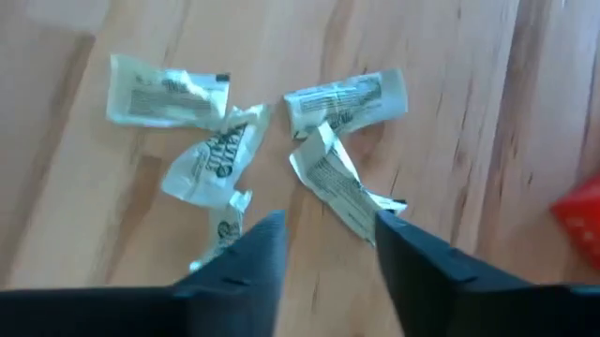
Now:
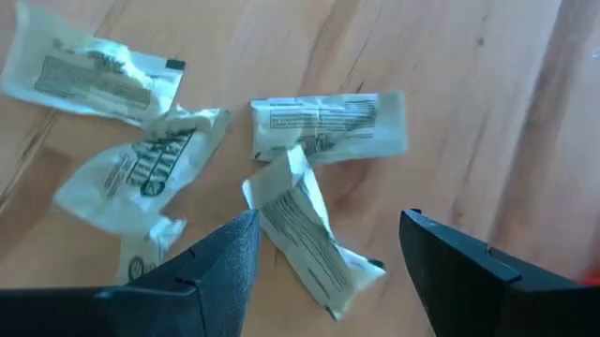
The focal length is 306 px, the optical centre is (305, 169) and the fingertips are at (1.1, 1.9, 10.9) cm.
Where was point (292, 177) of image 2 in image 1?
[324, 146]
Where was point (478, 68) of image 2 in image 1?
[459, 37]
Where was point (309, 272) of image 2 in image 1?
[349, 215]
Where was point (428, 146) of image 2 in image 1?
[428, 105]
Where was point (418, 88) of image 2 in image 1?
[412, 60]
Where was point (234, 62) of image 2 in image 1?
[266, 66]
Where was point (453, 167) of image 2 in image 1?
[451, 118]
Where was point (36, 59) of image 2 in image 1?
[126, 93]
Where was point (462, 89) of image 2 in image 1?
[449, 56]
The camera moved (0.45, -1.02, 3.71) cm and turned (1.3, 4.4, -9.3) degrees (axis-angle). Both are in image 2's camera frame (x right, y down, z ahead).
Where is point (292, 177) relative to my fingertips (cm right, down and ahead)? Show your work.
In image 1: (324, 146)
Lens distortion: small
Without the rotation = (324, 146) rotated by (-1.3, -4.4, 9.3) degrees = (303, 154)
Disparity in y = 154 - 177 = -23 px
Pixels from centre = 154 - 169 = -15 px
Depth = (focal length * move down - pixels from centre * move ahead) / disparity = (306 * (-1.02) - (-15) * 3.71) / (-23) = (-312.12 - (-55.65)) / (-23) = -256.47 / (-23) = 11.2 cm
Right of the camera = (x - centre x) * depth / focal length = (292 - 305) * 11.2 / 306 = -0.5 cm
Down from the camera = (y - centre y) * depth / focal length = (177 - 169) * 11.2 / 306 = 0.3 cm
From the fingertips = (right, down, depth) - fingertips = (-0.5, 0.3, 11.2) - (1.1, 1.9, 10.9) = (-1.6, -1.6, 0.3) cm
Between the fingers? maybe
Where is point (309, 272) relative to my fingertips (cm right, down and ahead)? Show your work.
In image 1: (349, 215)
Lens distortion: small
Without the rotation = (349, 215) rotated by (-1.3, -4.4, 9.3) degrees = (317, 226)
Disparity in y = 226 - 272 = -46 px
Pixels from centre = 226 - 169 = 57 px
Depth = (focal length * move down - pixels from centre * move ahead) / disparity = (306 * (-1.02) - 57 * 3.71) / (-46) = (-312.12 - 211.47) / (-46) = -523.59 / (-46) = 11.4 cm
Right of the camera = (x - centre x) * depth / focal length = (309 - 305) * 11.4 / 306 = 0.1 cm
Down from the camera = (y - centre y) * depth / focal length = (272 - 169) * 11.4 / 306 = 3.8 cm
From the fingertips = (right, down, depth) - fingertips = (0.1, 3.8, 11.4) - (1.1, 1.9, 10.9) = (-1.0, 1.9, 0.5) cm
Between the fingers? no
